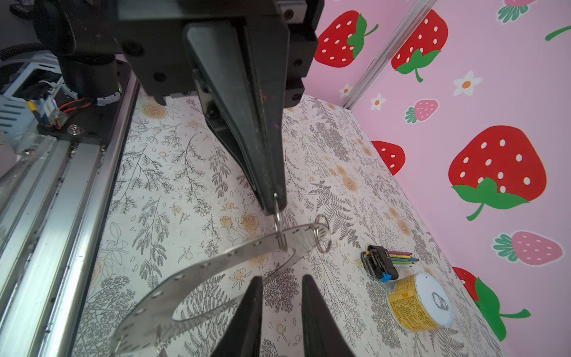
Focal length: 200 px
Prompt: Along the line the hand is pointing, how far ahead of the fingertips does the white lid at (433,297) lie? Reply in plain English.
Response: The approach depth from the fingertips to the white lid at (433,297) is about 5.5 in.

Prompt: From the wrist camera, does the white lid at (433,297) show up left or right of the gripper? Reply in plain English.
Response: To reach the white lid at (433,297), the hand has to go right.

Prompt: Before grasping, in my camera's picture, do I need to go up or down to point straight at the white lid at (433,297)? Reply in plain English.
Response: Aiming the end effector at the white lid at (433,297) requires, in the camera image, a move down.

